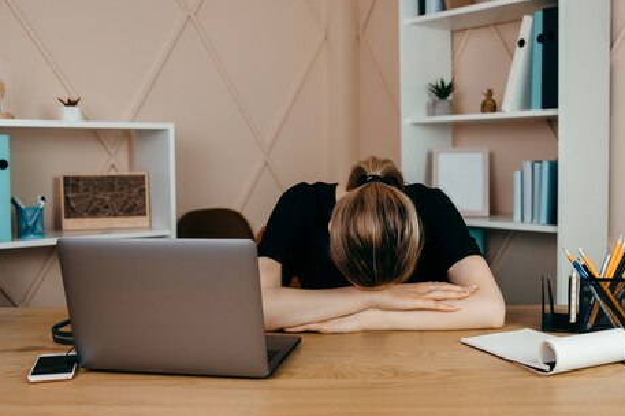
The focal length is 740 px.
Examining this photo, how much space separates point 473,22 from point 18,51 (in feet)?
5.89

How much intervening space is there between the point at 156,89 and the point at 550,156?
168 cm

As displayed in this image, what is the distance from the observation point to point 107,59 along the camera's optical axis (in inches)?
122

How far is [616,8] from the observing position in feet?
8.48

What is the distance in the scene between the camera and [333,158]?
3808mm

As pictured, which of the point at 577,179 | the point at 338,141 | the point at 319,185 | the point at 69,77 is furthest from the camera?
the point at 338,141

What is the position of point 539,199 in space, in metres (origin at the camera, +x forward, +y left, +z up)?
(2.62, -0.82, 0.03)

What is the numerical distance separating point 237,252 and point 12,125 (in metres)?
1.77

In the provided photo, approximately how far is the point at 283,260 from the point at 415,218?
1.63ft

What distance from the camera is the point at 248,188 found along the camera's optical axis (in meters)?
3.53

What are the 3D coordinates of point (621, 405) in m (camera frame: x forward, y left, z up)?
(0.99, -0.43, -0.27)

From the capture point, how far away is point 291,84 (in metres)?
3.67

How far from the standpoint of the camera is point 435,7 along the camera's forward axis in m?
3.01

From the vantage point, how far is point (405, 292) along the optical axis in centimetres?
150

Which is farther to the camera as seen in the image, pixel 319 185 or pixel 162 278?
pixel 319 185

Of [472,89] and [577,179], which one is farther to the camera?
[472,89]

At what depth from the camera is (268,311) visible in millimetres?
1489

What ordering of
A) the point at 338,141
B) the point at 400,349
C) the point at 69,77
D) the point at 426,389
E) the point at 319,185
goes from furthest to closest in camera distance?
the point at 338,141
the point at 69,77
the point at 319,185
the point at 400,349
the point at 426,389

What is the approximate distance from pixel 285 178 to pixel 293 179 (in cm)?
5

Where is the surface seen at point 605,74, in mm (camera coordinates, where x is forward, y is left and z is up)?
(2561, -1033, 471)

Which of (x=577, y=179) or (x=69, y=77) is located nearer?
(x=577, y=179)

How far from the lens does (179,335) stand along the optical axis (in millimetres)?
1160

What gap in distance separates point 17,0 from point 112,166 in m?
0.72
